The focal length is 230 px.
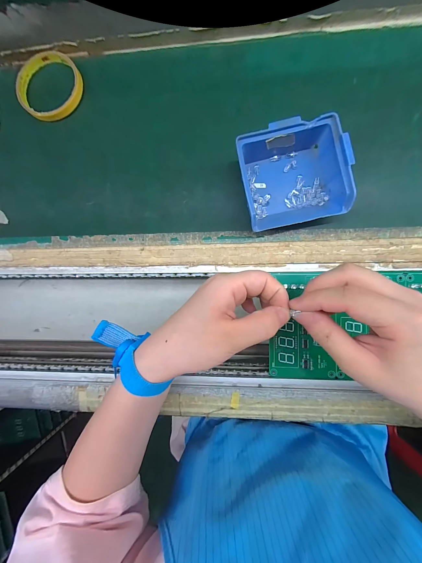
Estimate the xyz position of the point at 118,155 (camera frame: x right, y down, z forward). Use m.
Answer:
(-0.116, -0.159, 0.296)

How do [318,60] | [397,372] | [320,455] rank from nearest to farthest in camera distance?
[397,372], [320,455], [318,60]

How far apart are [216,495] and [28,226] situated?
0.367 metres

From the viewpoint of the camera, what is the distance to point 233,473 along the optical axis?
0.238 meters

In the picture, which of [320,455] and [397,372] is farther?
[320,455]

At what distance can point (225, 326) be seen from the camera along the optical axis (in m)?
0.169

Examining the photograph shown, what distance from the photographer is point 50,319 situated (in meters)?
0.431

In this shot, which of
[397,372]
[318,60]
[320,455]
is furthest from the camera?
[318,60]

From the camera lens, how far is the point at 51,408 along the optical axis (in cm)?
30.1

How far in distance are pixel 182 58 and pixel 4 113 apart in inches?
9.68

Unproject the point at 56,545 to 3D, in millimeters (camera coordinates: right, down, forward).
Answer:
(-124, 212, 189)

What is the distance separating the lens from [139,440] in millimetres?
228

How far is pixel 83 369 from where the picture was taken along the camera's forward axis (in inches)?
12.25

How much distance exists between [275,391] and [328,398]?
58 millimetres

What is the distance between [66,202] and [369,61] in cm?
39.7

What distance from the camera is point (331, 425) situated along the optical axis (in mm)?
364

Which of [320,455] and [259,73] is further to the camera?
[259,73]

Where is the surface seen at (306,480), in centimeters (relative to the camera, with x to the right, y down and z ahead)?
(8.7, 18.2, 21.5)

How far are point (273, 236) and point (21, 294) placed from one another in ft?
1.507

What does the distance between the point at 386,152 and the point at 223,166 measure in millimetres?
185

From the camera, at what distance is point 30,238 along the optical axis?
301mm

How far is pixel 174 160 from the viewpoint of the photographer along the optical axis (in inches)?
11.23

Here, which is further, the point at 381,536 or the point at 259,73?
the point at 259,73
